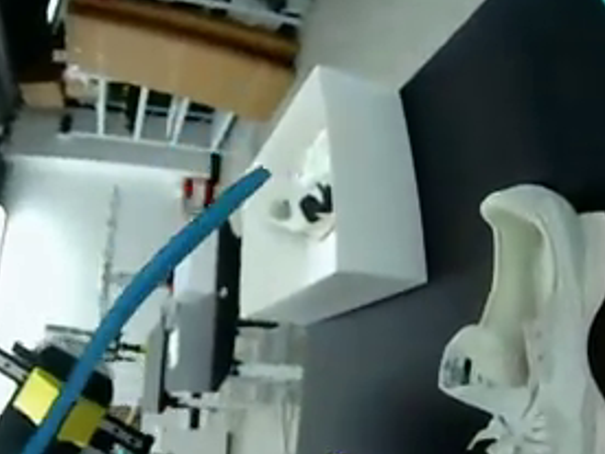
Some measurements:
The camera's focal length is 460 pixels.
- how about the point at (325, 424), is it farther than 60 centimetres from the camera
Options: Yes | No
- Yes
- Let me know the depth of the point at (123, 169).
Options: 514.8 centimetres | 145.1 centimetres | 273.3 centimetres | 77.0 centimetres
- 514.8 centimetres
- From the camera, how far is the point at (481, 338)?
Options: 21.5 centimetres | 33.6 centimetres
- 33.6 centimetres
